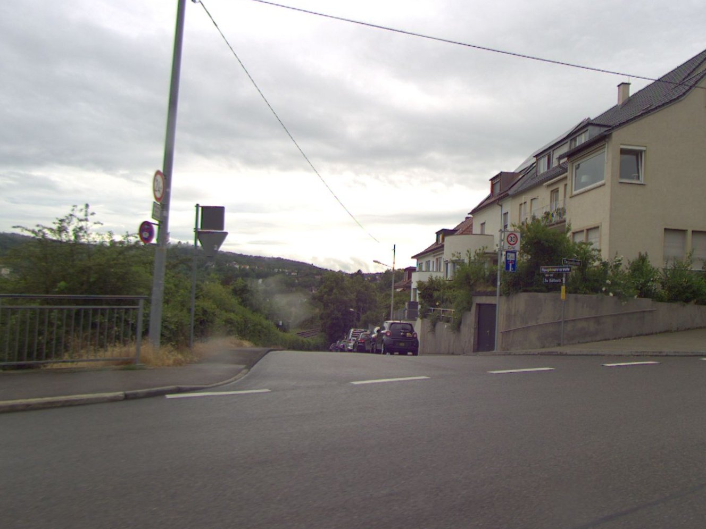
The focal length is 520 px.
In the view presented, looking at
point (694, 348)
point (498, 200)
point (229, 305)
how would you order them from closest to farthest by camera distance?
1. point (694, 348)
2. point (229, 305)
3. point (498, 200)

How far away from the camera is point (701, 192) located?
2027 cm

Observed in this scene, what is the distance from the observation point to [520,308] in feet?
60.0

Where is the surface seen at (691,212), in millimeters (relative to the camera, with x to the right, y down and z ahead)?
(13278, -1948, 20202)

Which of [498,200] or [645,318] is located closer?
[645,318]

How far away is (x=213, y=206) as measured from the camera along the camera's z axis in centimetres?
1333

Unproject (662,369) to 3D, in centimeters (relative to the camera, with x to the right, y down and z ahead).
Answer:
(564, 184, 931)

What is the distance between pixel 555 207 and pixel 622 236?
16.9ft

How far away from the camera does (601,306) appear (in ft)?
55.1

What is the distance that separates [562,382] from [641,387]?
110cm

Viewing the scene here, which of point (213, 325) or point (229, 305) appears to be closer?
point (213, 325)

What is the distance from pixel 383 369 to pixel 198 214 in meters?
6.68

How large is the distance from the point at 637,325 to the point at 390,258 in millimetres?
27736

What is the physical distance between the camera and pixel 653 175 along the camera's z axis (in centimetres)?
2017

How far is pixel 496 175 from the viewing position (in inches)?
1492

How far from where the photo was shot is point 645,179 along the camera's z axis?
20091mm

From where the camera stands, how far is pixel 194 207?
13.4m

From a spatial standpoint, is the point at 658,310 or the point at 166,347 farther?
the point at 658,310

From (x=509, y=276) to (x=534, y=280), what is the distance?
2.91 feet

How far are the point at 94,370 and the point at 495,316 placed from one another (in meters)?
14.8

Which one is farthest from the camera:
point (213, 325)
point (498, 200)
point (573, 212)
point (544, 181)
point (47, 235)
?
point (498, 200)

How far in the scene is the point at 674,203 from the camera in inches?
793

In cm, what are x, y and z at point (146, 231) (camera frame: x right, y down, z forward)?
(-394, -60, 1016)
